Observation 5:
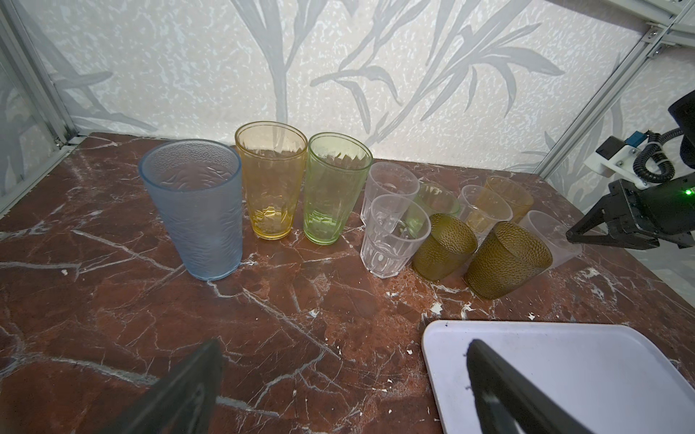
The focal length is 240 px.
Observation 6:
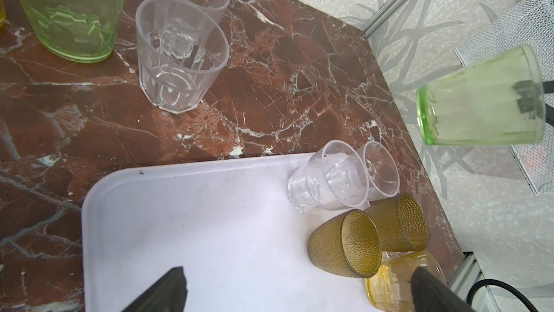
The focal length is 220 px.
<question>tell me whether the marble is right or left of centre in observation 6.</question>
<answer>left</answer>
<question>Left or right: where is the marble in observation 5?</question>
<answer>left</answer>
